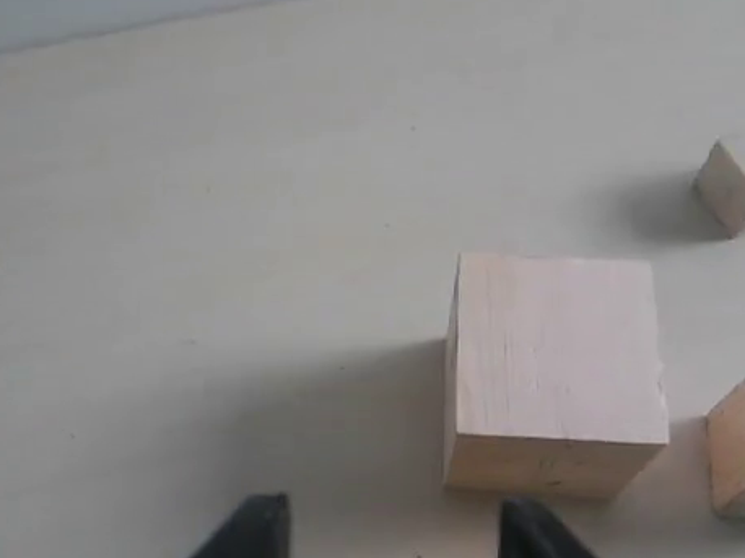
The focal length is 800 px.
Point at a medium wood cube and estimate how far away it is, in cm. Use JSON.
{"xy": [557, 410], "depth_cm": 29.8}
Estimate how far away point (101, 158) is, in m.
0.449
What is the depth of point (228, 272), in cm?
41.6
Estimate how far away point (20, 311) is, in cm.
40.3
